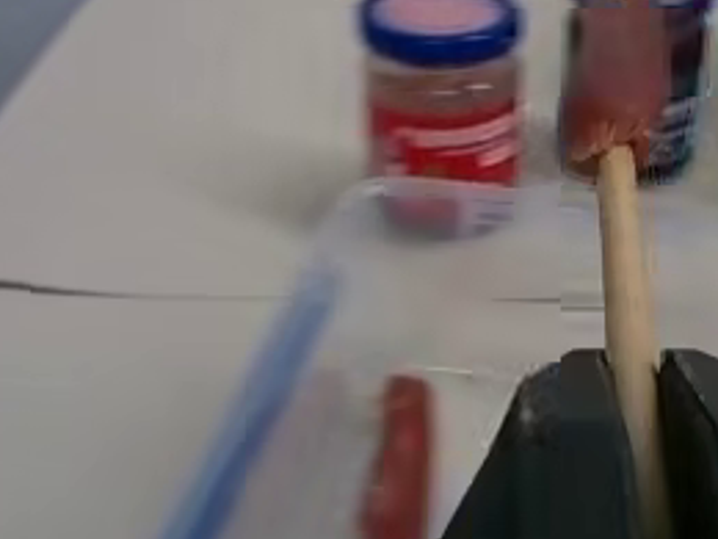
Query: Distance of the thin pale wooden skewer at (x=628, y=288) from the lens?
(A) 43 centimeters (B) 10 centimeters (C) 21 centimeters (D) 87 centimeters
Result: B
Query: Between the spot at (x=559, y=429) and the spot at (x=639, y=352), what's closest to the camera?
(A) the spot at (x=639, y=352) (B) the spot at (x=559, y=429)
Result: B
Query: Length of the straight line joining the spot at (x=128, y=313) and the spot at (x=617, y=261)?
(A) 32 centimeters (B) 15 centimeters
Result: A
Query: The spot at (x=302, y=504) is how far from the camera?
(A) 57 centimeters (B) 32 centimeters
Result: B
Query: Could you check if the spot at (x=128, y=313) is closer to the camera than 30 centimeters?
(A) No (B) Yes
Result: A
